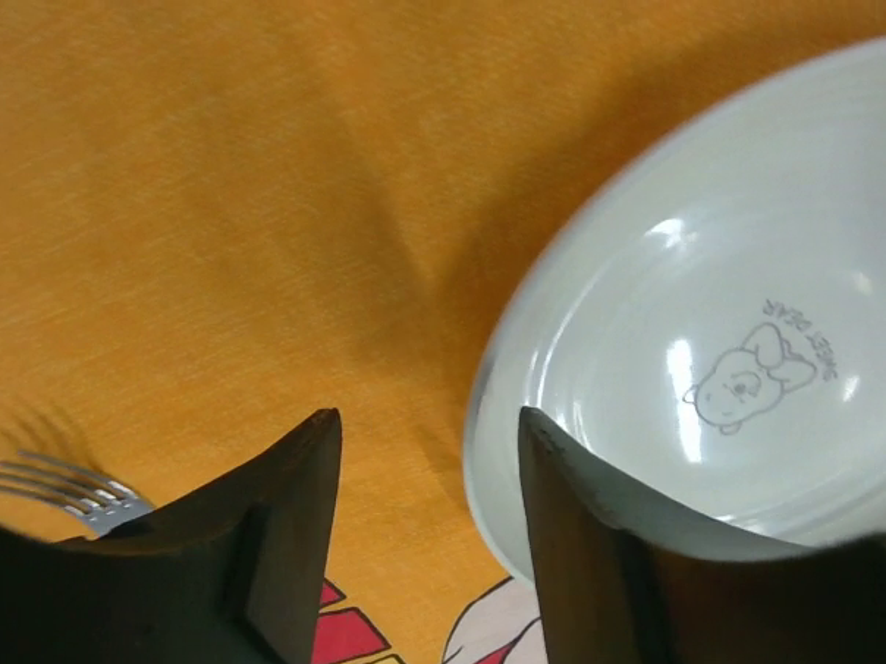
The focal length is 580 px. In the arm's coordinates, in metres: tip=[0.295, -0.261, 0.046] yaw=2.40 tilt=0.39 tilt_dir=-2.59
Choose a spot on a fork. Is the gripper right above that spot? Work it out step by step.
Fork: pixel (66, 488)
Going straight down, the gripper lands at: (418, 372)
Gap right in the image ~ -0.115 m
Gap up in the image ~ -0.037 m
Image right, in the arm's axes = (cos(yaw), sin(yaw)) = (cos(2.40), sin(2.40)) = (-0.737, 0.675)
Image up, in the arm's axes = (-sin(yaw), cos(yaw)) = (-0.675, -0.737)
Move = gap right * image right + gap up * image up = -0.115 * (-0.737, 0.675) + (-0.037) * (-0.675, -0.737) = (0.110, -0.050) m
Goal = tip + move = (0.295, -0.261) + (0.110, -0.050) = (0.405, -0.311) m
Distance to move = sqrt(0.110**2 + (-0.050)**2) = 0.121 m
Lined up (within 0.02 m)? 0.121 >= 0.02, so no
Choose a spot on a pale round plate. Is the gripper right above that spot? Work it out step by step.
Pale round plate: pixel (710, 365)
Going straight down, the gripper lands at: (418, 372)
Gap right in the image ~ 0.091 m
Gap up in the image ~ -0.002 m
Image right, in the arm's axes = (cos(yaw), sin(yaw)) = (cos(2.40), sin(2.40)) = (-0.737, 0.675)
Image up, in the arm's axes = (-sin(yaw), cos(yaw)) = (-0.675, -0.737)
Move = gap right * image right + gap up * image up = 0.091 * (-0.737, 0.675) + (-0.002) * (-0.675, -0.737) = (-0.066, 0.063) m
Goal = tip + move = (0.295, -0.261) + (-0.066, 0.063) = (0.229, -0.198) m
Distance to move = sqrt((-0.066)**2 + 0.063**2) = 0.091 m
Lined up (within 0.02 m)? 0.091 >= 0.02, so no
